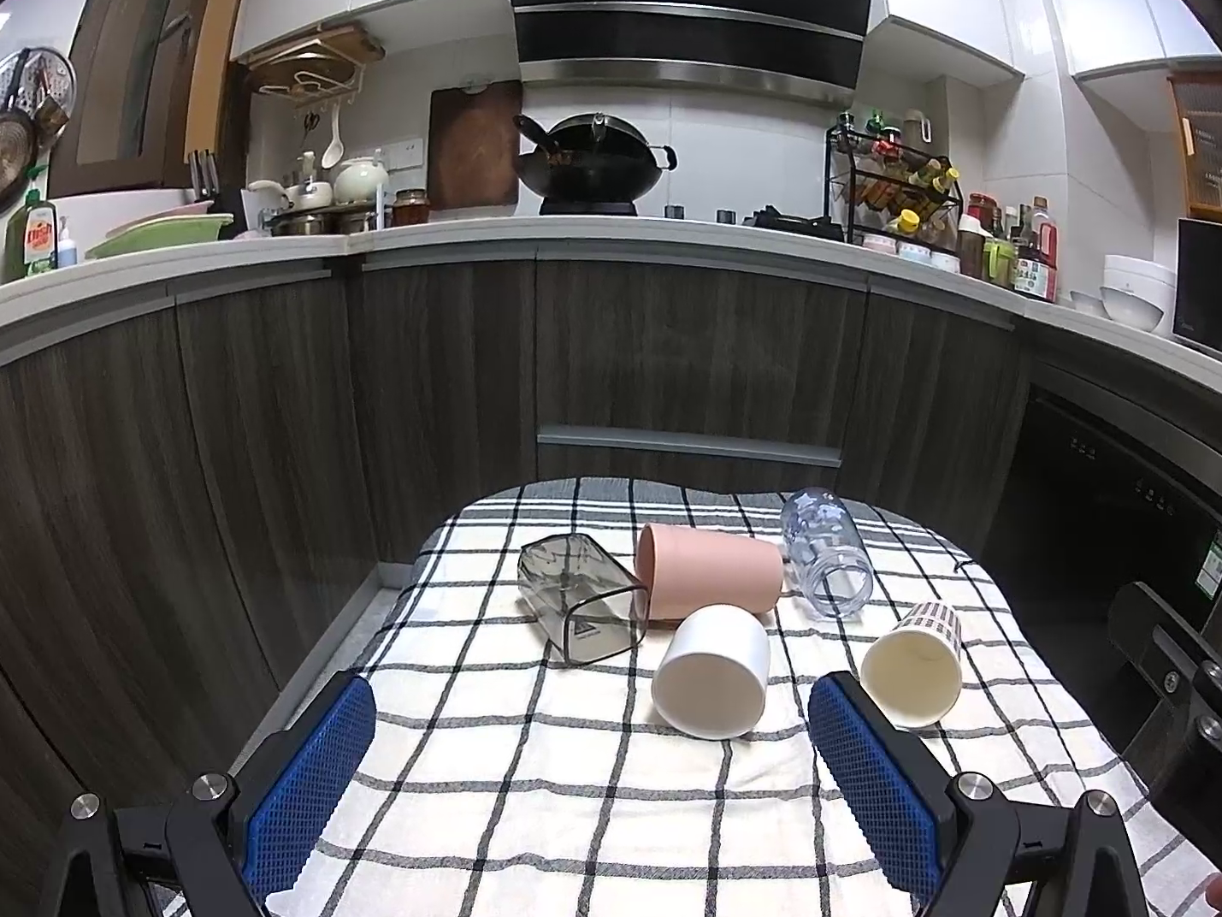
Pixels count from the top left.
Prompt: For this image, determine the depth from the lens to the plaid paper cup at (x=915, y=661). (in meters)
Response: Somewhere near 0.288 m.

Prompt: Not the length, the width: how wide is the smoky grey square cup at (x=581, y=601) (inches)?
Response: About 2.9 in across.

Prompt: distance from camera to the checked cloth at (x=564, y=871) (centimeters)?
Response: Roughly 21.8 cm from the viewpoint.

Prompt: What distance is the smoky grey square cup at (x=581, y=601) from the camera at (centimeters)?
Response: Depth: 36.4 cm.

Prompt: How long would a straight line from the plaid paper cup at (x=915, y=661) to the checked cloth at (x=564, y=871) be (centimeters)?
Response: Approximately 24.8 cm.

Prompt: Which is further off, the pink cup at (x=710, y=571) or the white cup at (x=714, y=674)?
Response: The pink cup sits farther back.

